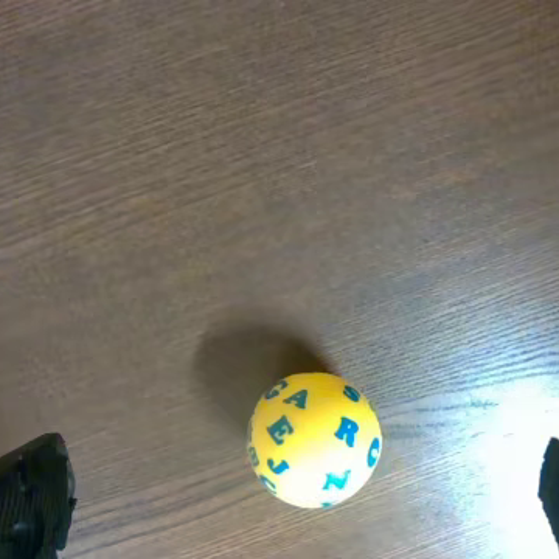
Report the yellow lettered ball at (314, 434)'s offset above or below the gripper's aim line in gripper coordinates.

8.8 cm down.

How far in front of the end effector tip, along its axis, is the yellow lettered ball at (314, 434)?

Approximately 10.6 cm.

